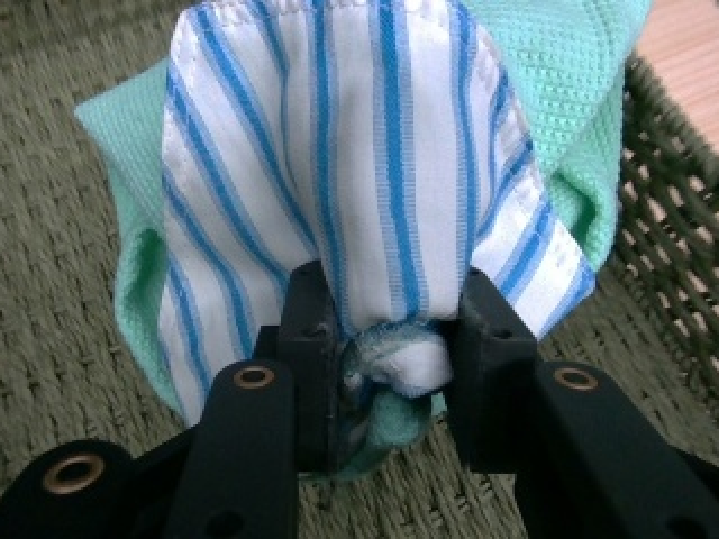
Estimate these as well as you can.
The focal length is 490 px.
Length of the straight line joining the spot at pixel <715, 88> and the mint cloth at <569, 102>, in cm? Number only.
19.6
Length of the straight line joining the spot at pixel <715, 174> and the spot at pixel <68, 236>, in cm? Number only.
23.6
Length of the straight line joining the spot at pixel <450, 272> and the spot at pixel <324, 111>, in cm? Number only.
3.6
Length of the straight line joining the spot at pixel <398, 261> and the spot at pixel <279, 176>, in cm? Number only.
3.1
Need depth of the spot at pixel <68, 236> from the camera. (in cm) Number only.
20.3
